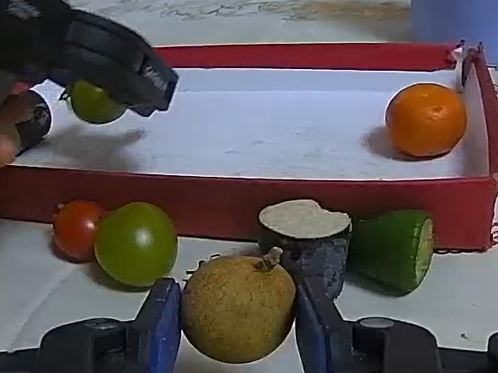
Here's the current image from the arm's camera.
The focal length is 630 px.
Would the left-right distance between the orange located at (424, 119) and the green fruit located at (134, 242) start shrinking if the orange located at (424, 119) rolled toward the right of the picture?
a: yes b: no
b: no
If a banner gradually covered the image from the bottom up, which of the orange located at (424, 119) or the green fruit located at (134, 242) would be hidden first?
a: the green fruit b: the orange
a: the green fruit
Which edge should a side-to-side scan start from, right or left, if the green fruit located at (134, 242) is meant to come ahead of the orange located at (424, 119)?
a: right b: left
b: left
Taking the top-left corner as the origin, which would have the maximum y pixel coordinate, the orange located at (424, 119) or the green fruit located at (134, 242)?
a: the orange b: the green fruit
b: the green fruit
